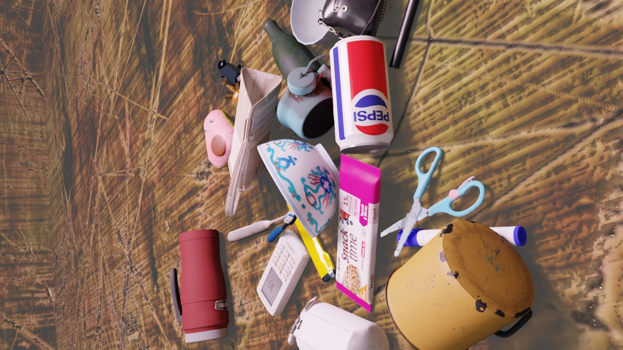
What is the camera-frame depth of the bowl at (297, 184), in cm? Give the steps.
Edge pixels: (263, 143), (317, 235)
Physical span across the line of sight ≈ 14.4 cm
Span in pixels = √((317 − 263)² + (235 − 143)²) = 107 px
Focal length ≈ 450 px
Distance from the camera = focal length × physical span ÷ span in pixels = 450 × 14.4 ÷ 107 = 60.6 cm
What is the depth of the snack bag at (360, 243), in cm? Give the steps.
Edge pixels: (361, 161), (356, 302)
Physical span across the line of sight ≈ 17.8 cm
Span in pixels = √((361 − 356)² + (302 − 161)²) = 141 px
Distance from the camera = focal length × physical span ÷ span in pixels = 450 × 17.8 ÷ 141 = 56.8 cm
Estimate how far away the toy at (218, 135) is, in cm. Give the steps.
Edge pixels: (218, 109), (218, 168)
Physical span across the line of sight ≈ 11.1 cm
Span in pixels = 168 − 109 = 59 px
Distance from the camera = focal length × physical span ÷ span in pixels = 450 × 11.1 ÷ 59 = 84.7 cm
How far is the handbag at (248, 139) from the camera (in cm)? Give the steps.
Edge pixels: (263, 72), (229, 217)
Physical span across the line of sight ≈ 21.4 cm
Span in pixels = √((263 − 229)² + (217 − 72)²) = 149 px
Distance from the camera = focal length × physical span ÷ span in pixels = 450 × 21.4 ÷ 149 = 64.6 cm
